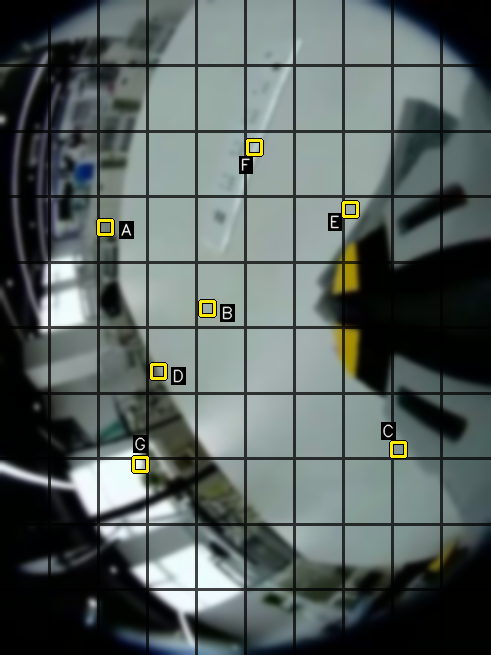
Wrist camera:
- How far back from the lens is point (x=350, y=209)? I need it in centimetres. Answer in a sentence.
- The depth of point (x=350, y=209) is 12.6 centimetres.
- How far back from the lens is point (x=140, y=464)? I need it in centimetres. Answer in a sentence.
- Point (x=140, y=464) has a depth from the camera of 322.2 centimetres.
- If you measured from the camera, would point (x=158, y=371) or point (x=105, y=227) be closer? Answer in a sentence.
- Between point (x=158, y=371) and point (x=105, y=227), the lens is nearest to point (x=158, y=371).
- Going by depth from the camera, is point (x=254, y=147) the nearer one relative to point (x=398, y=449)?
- No
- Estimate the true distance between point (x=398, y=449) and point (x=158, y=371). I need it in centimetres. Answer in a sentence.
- The segment joining point (x=398, y=449) and point (x=158, y=371) has a length of 60.0 centimetres.
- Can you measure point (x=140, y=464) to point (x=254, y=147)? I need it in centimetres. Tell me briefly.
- Straight-line distance, point (x=140, y=464) to point (x=254, y=147): 477.5 centimetres.
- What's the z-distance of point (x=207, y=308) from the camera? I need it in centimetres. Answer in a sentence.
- In camera coordinates, point (x=207, y=308) has a depth of 29.9 centimetres.
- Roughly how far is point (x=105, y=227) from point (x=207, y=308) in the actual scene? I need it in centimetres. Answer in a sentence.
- A string stretched from point (x=105, y=227) to point (x=207, y=308) would measure 255.8 centimetres.
